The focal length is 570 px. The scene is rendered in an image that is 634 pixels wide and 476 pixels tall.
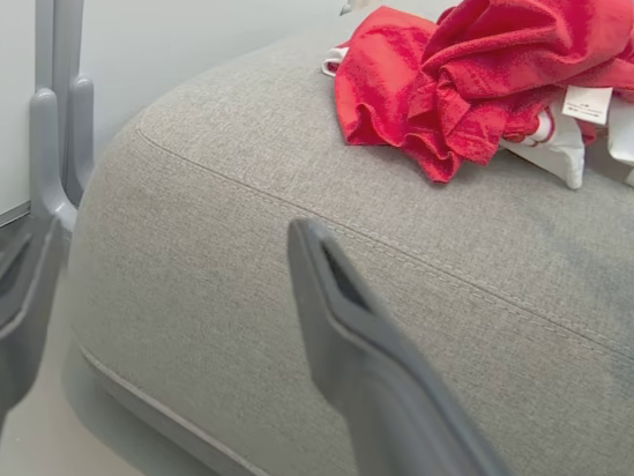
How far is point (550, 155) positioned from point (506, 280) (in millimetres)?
111

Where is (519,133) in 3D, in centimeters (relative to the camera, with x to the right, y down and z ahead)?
(12.6, -6.9, 40.7)

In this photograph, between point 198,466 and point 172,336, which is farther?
point 198,466

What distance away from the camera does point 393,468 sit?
0.074 m

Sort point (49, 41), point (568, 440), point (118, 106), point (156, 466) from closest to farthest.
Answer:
point (568, 440) → point (156, 466) → point (49, 41) → point (118, 106)

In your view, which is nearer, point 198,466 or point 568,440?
point 568,440

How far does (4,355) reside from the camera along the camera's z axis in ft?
0.232

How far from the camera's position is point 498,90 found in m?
0.399

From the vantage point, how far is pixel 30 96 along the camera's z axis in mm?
603

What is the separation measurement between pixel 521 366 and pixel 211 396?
0.684 feet

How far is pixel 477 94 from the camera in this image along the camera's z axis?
0.400m

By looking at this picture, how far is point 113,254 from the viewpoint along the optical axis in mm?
418

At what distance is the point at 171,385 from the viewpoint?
0.445m

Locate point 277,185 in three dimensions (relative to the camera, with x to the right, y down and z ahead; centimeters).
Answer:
(-2.6, -3.6, 38.8)

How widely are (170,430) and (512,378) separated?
0.918 feet

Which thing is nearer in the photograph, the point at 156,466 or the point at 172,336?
the point at 172,336

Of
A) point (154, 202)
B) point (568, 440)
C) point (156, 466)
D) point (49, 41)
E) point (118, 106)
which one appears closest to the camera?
point (568, 440)

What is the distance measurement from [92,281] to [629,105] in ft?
1.354

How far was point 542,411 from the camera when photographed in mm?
354

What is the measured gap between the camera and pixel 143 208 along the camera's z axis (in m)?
0.399

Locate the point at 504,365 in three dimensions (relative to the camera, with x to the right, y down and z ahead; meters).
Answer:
(0.100, 0.070, 0.356)

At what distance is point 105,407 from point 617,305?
0.451 meters

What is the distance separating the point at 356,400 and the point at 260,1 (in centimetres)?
105.2
